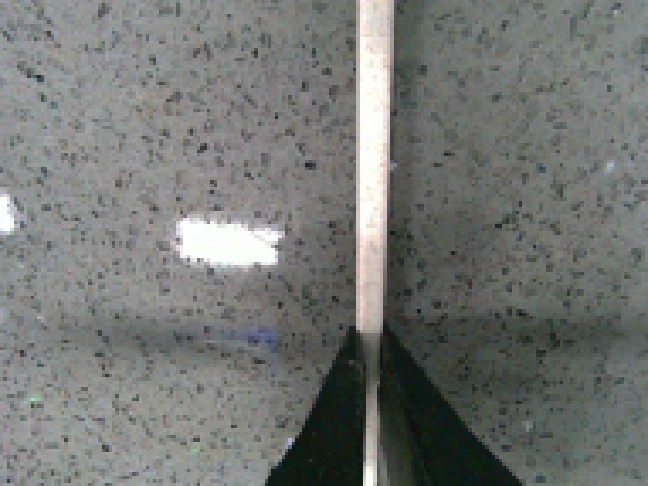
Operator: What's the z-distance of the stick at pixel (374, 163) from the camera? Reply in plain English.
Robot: It's 8.6 centimetres away.
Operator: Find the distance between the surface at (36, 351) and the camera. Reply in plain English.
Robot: The depth is 10.9 centimetres.
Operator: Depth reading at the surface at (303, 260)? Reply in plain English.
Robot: It's about 10.0 centimetres away.
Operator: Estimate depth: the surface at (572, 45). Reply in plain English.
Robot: Maybe 8.5 centimetres.
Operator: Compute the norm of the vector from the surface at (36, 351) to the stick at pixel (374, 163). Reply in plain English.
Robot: Close to 10.3 centimetres.
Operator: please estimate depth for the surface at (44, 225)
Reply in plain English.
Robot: It's roughly 10.0 centimetres from the lens.
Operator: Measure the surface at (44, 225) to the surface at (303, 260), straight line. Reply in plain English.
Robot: Somewhere around 6.6 centimetres.
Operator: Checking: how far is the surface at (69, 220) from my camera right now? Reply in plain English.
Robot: Depth: 9.9 centimetres.
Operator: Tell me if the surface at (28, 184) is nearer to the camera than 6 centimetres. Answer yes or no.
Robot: no
